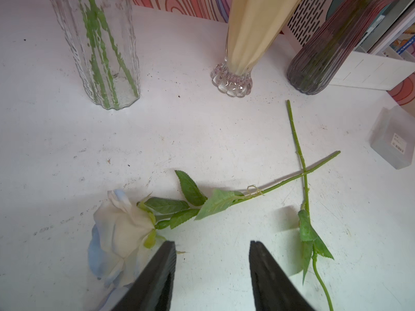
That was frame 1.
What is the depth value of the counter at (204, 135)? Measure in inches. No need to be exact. Approximately 11 in.
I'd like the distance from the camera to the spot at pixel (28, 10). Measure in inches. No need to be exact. Approximately 13 in.
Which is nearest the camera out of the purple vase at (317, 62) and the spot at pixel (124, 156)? The spot at pixel (124, 156).
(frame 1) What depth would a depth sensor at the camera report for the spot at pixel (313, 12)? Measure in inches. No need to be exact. Approximately 18 in.
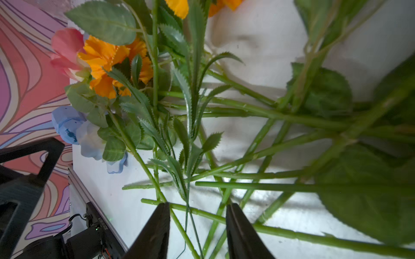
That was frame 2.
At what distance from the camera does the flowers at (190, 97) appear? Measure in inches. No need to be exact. Approximately 4 in.
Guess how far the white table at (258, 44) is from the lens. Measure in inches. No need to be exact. Approximately 5 in.
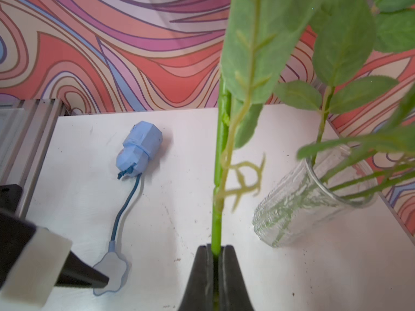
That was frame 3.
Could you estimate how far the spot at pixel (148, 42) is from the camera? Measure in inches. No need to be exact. Approximately 16 in.
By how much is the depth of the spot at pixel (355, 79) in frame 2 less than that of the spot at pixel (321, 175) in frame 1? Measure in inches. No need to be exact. 9 in.
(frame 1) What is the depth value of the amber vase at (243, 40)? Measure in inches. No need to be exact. Approximately 11 in.
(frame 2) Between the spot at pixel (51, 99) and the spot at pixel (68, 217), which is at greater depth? The spot at pixel (68, 217).
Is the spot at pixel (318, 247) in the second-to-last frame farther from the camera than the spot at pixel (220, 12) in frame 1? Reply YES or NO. NO.
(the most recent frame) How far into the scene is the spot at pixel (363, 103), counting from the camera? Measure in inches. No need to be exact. Approximately 6 in.
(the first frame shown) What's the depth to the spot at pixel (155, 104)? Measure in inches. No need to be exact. Approximately 12 in.
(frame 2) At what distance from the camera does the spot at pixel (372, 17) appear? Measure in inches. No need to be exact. Approximately 3 in.
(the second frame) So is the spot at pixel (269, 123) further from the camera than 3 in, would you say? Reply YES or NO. YES.
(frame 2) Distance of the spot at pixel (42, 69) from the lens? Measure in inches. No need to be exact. Approximately 17 in.
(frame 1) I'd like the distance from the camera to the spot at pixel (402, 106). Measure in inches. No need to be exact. Approximately 22 in.
